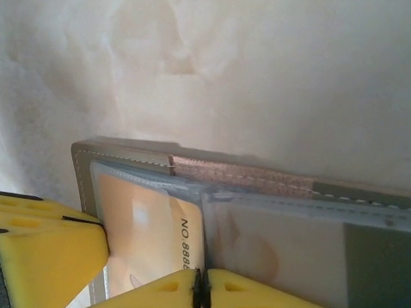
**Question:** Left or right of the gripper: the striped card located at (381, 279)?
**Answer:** It's right for the striped card located at (381, 279).

